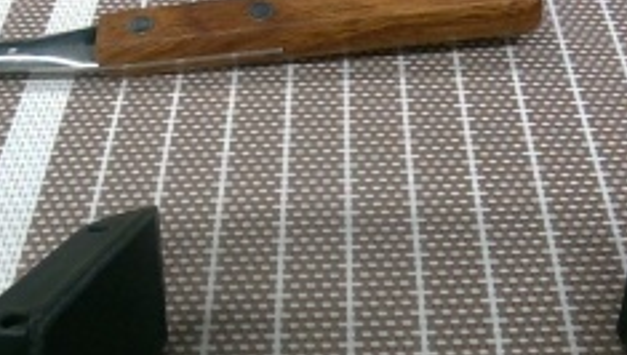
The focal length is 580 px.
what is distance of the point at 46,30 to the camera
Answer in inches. 6
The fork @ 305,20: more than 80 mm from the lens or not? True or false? True
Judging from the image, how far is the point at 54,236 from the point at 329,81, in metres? 0.07
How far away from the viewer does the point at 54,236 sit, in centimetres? 12
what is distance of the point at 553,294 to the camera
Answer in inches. 4
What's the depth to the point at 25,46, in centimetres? 14
